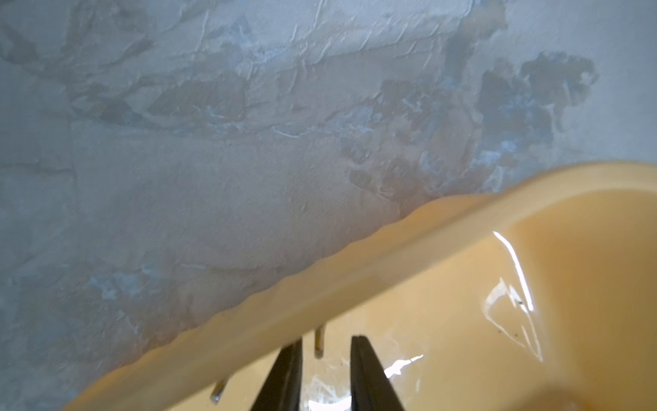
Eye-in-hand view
Compute the norm of the vector from pixel x=312, y=100 to pixel x=106, y=292.
Options: 11 cm | 5 cm
=> 11 cm
What is the distance between the camera and pixel x=327, y=143?
Options: 23 cm | 11 cm
=> 11 cm
Let me know the depth of pixel x=569, y=348.
Options: 24 cm | 12 cm | 35 cm | 17 cm
=> 12 cm
Camera distance of pixel x=172, y=48?
Options: 10 cm | 70 cm | 19 cm | 37 cm
=> 10 cm
For this image, determine the depth of pixel x=412, y=353.
Options: 11 cm | 4 cm | 7 cm
=> 11 cm
How far off is pixel x=75, y=39 from whoever took this picture?
Options: 42 cm | 10 cm | 20 cm
=> 10 cm
From where this photo was taken, how far away is pixel x=312, y=100?
Options: 11 cm | 6 cm | 19 cm | 3 cm
=> 11 cm
